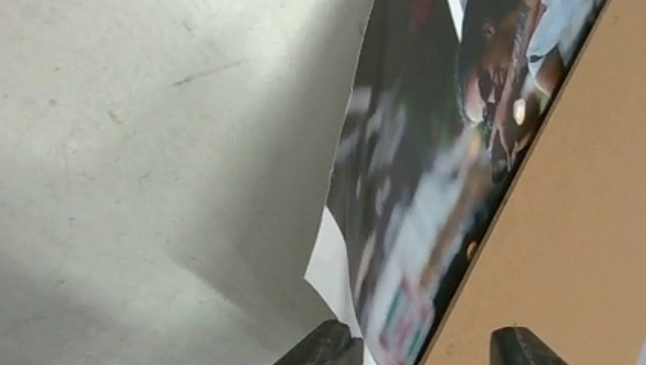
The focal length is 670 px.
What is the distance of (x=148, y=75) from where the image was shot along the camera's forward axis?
144mm

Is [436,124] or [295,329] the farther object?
[436,124]

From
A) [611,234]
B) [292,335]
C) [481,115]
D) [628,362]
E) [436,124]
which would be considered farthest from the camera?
[628,362]

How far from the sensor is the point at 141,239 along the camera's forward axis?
14.7 cm

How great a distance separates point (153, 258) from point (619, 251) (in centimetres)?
34.1

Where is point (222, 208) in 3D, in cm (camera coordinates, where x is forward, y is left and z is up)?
(16.2, 2.3, -0.6)

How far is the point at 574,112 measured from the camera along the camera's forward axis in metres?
0.31

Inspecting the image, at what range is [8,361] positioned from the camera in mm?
130

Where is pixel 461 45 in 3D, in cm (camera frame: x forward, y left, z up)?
(22.9, -4.8, 4.7)

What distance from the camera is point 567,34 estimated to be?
293 mm

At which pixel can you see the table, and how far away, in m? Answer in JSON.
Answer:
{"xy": [67, 193], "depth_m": 0.135}

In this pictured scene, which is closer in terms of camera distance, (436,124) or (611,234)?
(436,124)

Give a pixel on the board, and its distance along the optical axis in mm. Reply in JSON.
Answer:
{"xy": [559, 316], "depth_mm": 339}

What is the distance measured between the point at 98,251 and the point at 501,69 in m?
0.17

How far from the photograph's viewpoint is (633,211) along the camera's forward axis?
0.41 meters

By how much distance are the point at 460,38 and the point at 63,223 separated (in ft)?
0.48

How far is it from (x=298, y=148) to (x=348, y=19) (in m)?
0.04

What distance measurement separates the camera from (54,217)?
0.437 ft

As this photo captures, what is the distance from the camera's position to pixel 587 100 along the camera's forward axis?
0.32 m
